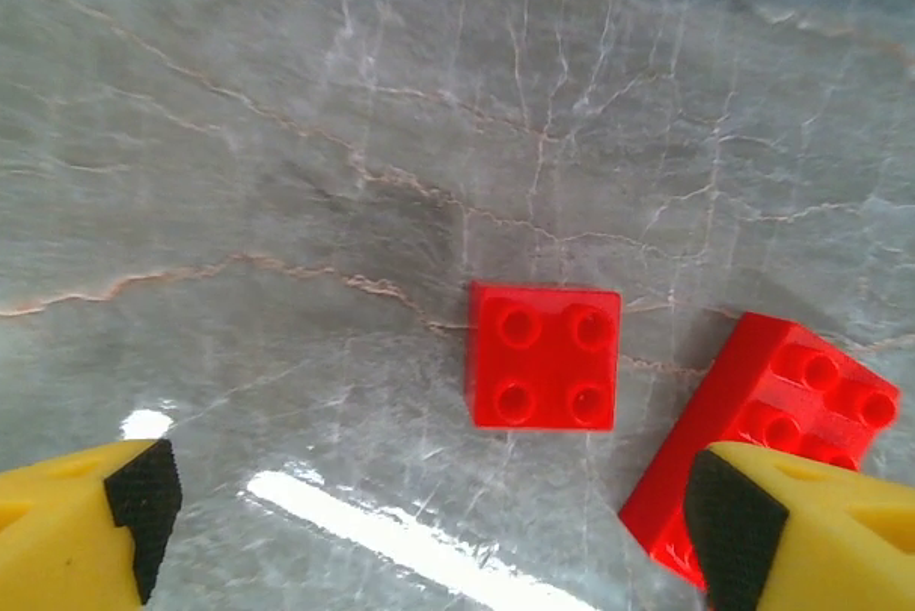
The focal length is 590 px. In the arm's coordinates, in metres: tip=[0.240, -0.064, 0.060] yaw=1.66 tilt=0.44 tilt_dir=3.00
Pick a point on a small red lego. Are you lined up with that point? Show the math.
Small red lego: pixel (543, 355)
Where the gripper would land: (412, 384)
Error right in the picture ≈ 0.028 m
Error up in the picture ≈ 0.012 m
Picture right, in the arm's axes = (cos(yaw), sin(yaw)) = (cos(1.66), sin(1.66)) = (-0.089, 0.996)
Picture up, in the arm's axes = (-sin(yaw), cos(yaw)) = (-0.996, -0.089)
Move = error right · picture right + error up · picture up = 0.028 · (-0.089, 0.996) + 0.012 · (-0.996, -0.089) = (-0.014, 0.027) m
New position = tip + move = (0.240, -0.064) + (-0.014, 0.027) = (0.226, -0.037) m
Length of the move = √((-0.014)² + 0.027²) = 0.030 m
Lined up (within 0.02 m)? 0.030 ≥ 0.02, so no
